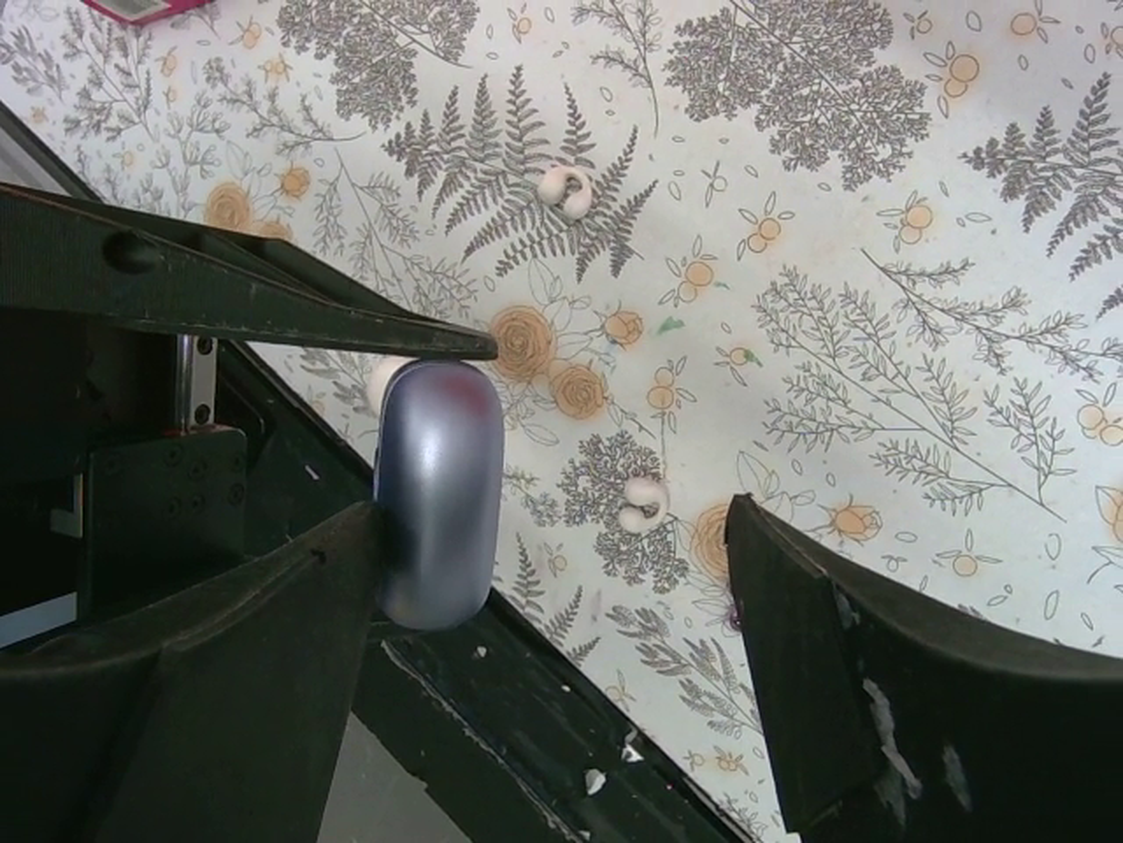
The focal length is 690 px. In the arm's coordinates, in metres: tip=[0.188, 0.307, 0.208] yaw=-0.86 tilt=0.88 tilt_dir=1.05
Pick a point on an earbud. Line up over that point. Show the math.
Earbud: pixel (641, 490)
Where the gripper would land: (712, 447)
Error right in the picture ≈ -0.032 m
Error up in the picture ≈ -0.022 m
Picture right, in the arm's axes = (cos(yaw), sin(yaw)) = (cos(-0.86), sin(-0.86)) = (0.652, -0.758)
Picture up, in the arm's axes = (-sin(yaw), cos(yaw)) = (0.758, 0.652)
Move = error right × picture right + error up × picture up = -0.032 × (0.652, -0.758) + (-0.022) × (0.758, 0.652) = (-0.038, 0.010) m
New position = tip + move = (0.188, 0.307) + (-0.038, 0.010) = (0.150, 0.317) m
Distance to move = √((-0.038)² + 0.010²) = 0.039 m
Lined up before moving (within 0.02 m)? 0.039 ≥ 0.02, so no
